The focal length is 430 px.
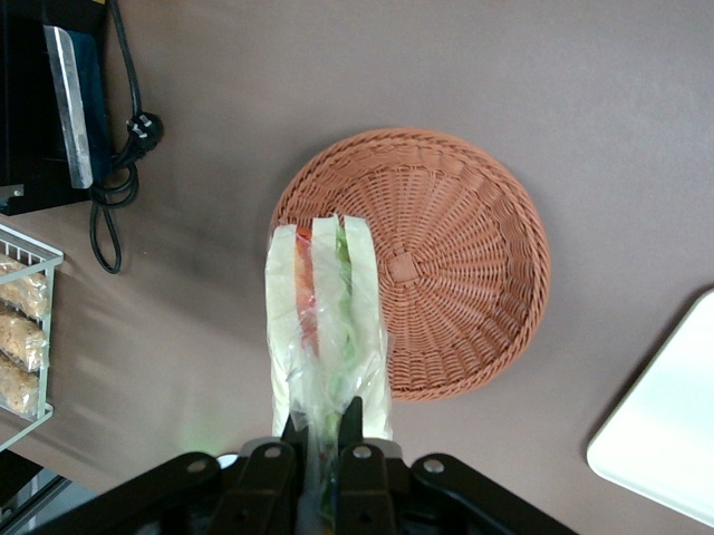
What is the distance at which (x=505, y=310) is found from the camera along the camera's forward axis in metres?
0.460

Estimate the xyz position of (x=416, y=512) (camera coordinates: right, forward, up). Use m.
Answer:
(0.014, 0.103, -0.057)

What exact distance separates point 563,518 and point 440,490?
58.3 centimetres

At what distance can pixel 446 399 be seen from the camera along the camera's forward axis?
1.777 ft

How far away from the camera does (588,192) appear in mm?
428

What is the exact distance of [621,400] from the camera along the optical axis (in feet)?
1.589

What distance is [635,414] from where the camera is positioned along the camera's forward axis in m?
0.484

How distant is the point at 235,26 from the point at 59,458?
78.6cm

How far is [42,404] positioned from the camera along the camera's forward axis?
68.7 centimetres

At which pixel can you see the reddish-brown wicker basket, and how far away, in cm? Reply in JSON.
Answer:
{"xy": [445, 280], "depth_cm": 47.8}

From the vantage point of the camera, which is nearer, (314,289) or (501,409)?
(314,289)

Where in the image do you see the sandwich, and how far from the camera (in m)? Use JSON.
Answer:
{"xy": [324, 324], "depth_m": 0.156}

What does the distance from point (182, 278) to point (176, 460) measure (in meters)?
0.512

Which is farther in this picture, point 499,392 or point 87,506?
point 499,392

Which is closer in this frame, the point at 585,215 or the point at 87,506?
the point at 87,506

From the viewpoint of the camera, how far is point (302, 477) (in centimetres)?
11.8

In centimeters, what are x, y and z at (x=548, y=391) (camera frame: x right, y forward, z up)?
(22.1, 50.6, -13.9)

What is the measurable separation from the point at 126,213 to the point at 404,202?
371 millimetres

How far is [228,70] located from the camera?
1.564ft

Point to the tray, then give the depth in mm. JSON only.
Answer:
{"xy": [669, 435], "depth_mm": 482}
